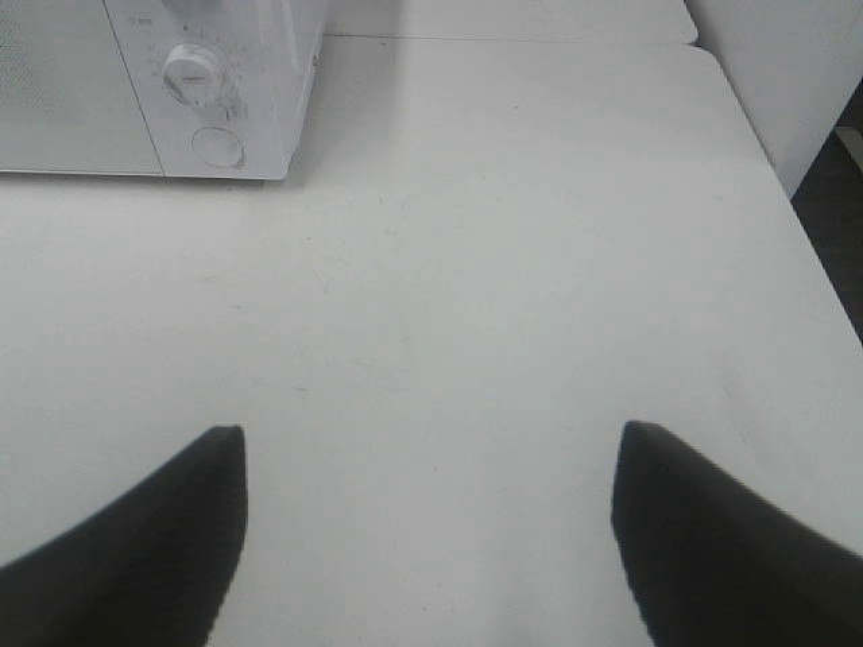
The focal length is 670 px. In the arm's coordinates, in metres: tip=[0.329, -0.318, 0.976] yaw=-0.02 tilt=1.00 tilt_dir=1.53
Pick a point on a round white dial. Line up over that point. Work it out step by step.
Round white dial: pixel (193, 70)
Where the gripper would land: below the image
Error right in the image ≈ -0.140 m
Error up in the image ≈ 0.324 m
Image right, in the arm's axes = (cos(yaw), sin(yaw)) = (cos(-0.02), sin(-0.02)) = (1.000, -0.020)
Image up, in the arm's axes = (-sin(yaw), cos(yaw)) = (0.020, 1.000)
Move = error right · image right + error up · image up = -0.140 · (1.000, -0.020) + 0.324 · (0.020, 1.000) = (-0.134, 0.327) m
New position = tip + move = (0.329, -0.318) + (-0.134, 0.327) = (0.195, 0.009) m
Distance to move = √((-0.134)² + 0.327²) = 0.353 m
Lined up already (within 0.02 m)? 0.353 ≥ 0.02, so no
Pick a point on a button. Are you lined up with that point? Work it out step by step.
Button: pixel (217, 147)
Where the gripper would land: below the image
Error right in the image ≈ -0.140 m
Error up in the image ≈ 0.335 m
Image right, in the arm's axes = (cos(yaw), sin(yaw)) = (cos(-0.02), sin(-0.02)) = (1.000, -0.020)
Image up, in the arm's axes = (-sin(yaw), cos(yaw)) = (0.020, 1.000)
Move = error right · image right + error up · image up = -0.140 · (1.000, -0.020) + 0.335 · (0.020, 1.000) = (-0.133, 0.338) m
New position = tip + move = (0.329, -0.318) + (-0.133, 0.338) = (0.196, 0.020) m
Distance to move = √((-0.133)² + 0.338²) = 0.363 m
Lined up (within 0.02 m)? 0.363 ≥ 0.02, so no
